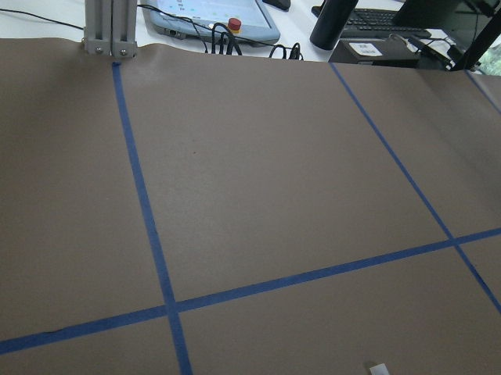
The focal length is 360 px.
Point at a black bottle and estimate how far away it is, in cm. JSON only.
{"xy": [337, 11], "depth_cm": 87.8}
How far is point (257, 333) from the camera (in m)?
0.344
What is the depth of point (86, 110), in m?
0.443
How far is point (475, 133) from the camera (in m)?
0.707
